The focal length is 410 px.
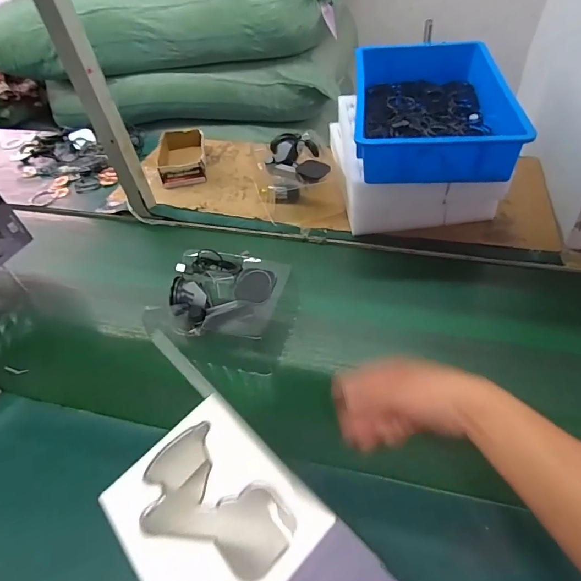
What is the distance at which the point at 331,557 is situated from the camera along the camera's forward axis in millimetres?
379

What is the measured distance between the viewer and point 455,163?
0.627m

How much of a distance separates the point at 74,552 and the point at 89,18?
1677 millimetres

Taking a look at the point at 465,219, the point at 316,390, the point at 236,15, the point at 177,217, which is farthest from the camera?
the point at 236,15

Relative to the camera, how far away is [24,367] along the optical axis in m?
0.710

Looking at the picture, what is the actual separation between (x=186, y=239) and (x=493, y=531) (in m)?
0.707

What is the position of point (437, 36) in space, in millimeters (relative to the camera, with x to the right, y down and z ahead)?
(810, -1398, 2059)

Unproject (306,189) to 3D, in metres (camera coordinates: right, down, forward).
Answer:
(0.038, -0.220, 0.856)

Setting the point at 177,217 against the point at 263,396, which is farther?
the point at 177,217

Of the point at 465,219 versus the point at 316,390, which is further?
the point at 465,219

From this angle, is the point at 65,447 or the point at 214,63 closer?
the point at 65,447

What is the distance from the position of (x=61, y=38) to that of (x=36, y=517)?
70.9 centimetres

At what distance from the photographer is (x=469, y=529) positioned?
1.574 ft

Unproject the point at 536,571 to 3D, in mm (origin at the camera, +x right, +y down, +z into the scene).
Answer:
(265, 297, 455)

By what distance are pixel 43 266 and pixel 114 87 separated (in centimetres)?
122.9

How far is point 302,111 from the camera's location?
5.493ft

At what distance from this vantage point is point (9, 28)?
1690 mm

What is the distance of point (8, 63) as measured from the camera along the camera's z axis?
175.9cm

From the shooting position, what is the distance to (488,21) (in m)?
1.783

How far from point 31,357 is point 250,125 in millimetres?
1411

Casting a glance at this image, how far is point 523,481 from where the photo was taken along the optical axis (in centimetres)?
37.5

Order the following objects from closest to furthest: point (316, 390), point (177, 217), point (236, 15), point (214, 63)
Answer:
point (316, 390), point (177, 217), point (236, 15), point (214, 63)

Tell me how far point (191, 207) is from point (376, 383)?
606mm
